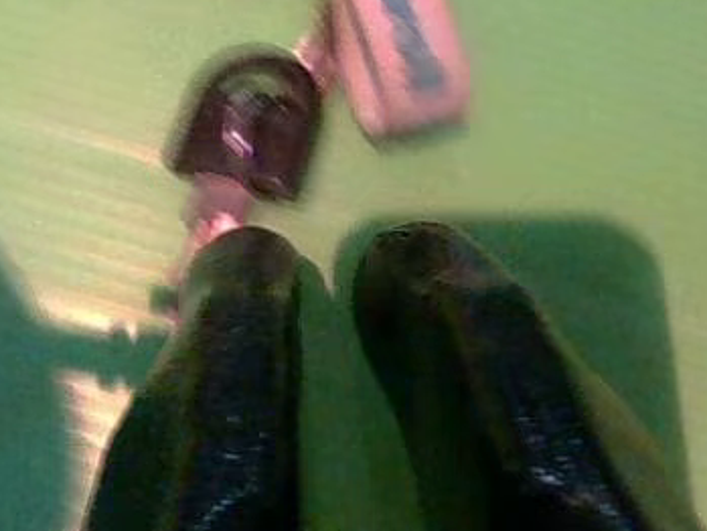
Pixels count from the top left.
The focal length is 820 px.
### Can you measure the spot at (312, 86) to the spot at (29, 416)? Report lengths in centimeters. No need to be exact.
6 cm

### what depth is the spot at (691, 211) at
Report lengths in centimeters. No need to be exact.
12 cm

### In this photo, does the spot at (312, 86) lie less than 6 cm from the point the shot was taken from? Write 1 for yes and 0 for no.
0

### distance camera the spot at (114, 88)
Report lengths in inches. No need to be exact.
4 in

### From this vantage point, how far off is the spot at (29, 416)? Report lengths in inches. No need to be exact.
4 in

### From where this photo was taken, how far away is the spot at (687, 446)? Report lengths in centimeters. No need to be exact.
11 cm

